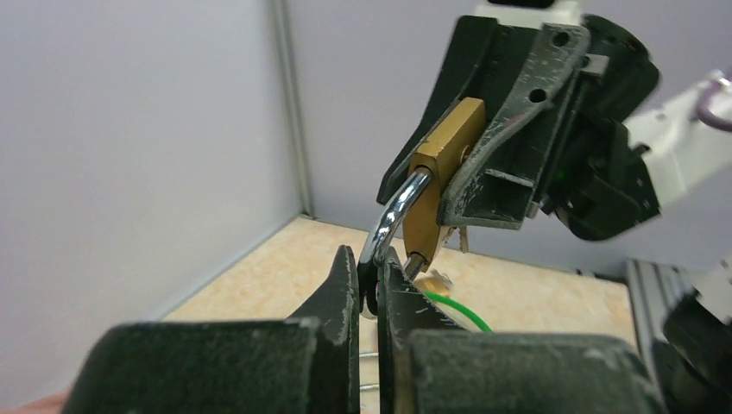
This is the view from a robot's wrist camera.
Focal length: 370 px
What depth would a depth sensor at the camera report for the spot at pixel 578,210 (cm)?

I'd say 26.3 cm.

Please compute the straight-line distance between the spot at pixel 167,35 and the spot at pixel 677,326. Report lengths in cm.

Looks like 78.9 cm.

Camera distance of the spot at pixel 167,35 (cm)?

58.8 cm, roughly.

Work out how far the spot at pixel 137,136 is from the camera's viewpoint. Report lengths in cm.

The depth is 57.6 cm.

